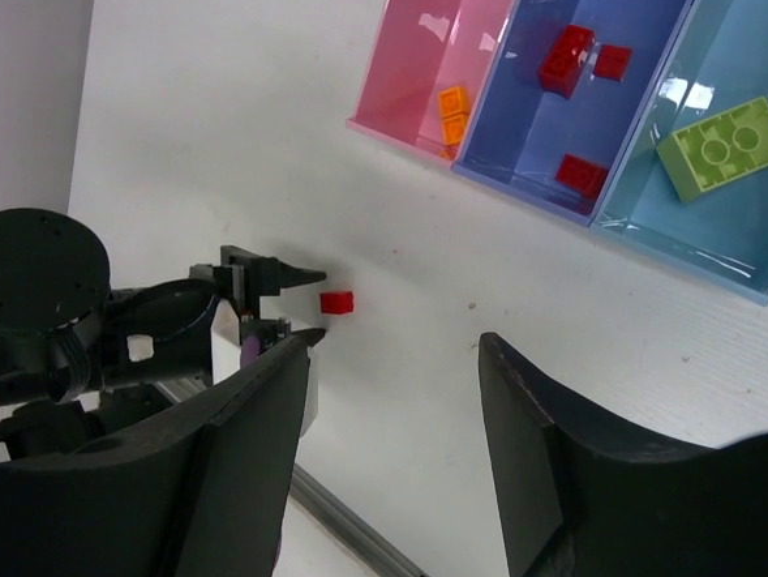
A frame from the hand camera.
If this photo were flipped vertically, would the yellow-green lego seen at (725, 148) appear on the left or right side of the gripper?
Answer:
Right
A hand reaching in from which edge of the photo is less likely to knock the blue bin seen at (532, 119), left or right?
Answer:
Left
